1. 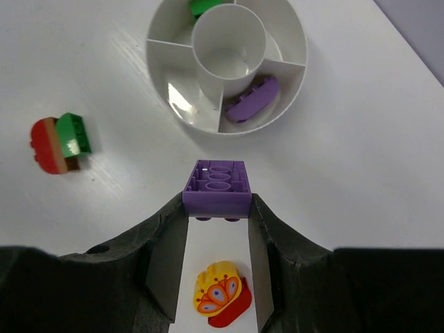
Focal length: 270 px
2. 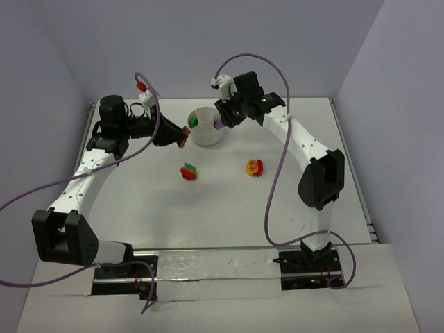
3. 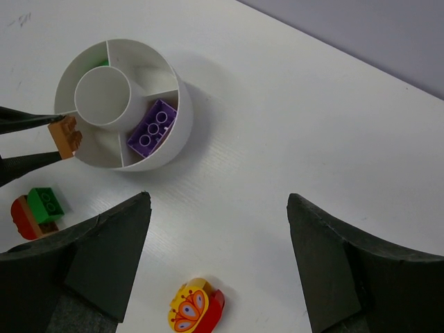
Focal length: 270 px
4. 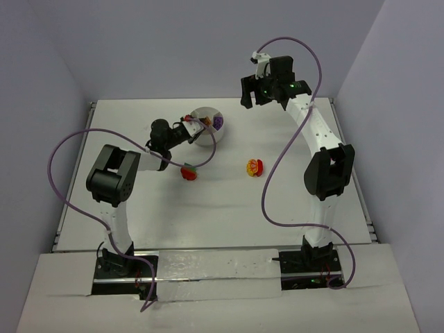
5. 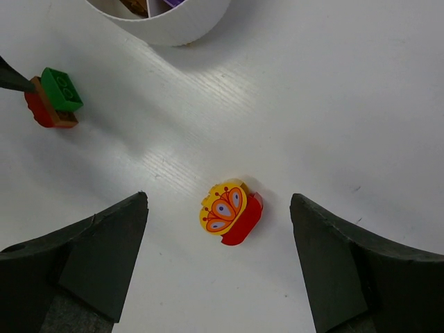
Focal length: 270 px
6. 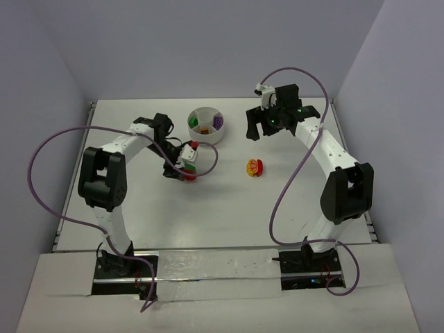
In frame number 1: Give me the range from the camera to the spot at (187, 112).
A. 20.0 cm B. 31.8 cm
B. 31.8 cm
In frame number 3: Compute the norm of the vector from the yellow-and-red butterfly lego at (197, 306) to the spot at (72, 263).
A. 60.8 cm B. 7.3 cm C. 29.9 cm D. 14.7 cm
C. 29.9 cm
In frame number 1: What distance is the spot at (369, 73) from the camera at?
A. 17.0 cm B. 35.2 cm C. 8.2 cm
B. 35.2 cm
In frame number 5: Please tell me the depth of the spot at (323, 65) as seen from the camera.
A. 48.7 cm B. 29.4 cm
B. 29.4 cm
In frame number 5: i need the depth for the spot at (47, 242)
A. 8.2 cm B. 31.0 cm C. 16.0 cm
A. 8.2 cm
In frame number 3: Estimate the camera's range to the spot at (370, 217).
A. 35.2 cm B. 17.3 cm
A. 35.2 cm
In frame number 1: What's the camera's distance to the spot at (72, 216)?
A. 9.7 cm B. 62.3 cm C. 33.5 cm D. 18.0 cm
C. 33.5 cm
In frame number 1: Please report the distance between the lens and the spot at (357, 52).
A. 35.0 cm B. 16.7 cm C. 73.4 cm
A. 35.0 cm
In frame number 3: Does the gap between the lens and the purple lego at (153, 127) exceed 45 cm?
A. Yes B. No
B. No
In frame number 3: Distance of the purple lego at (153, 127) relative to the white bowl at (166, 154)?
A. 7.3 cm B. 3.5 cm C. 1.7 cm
B. 3.5 cm
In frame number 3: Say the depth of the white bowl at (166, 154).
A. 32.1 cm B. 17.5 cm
A. 32.1 cm
